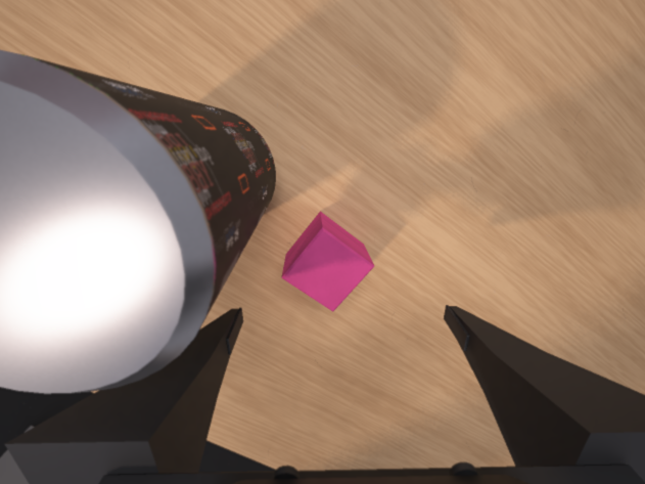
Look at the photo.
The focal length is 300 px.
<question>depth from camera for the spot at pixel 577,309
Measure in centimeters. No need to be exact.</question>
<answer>21</answer>
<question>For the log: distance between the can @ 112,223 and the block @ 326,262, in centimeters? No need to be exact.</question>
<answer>11</answer>
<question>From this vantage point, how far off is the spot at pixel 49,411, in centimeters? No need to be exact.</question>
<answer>141</answer>
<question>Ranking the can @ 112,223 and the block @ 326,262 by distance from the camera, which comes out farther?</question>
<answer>block</answer>
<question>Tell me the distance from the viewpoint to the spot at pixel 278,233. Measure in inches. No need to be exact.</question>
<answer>7</answer>
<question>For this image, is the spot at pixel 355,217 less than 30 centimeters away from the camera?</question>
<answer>yes</answer>
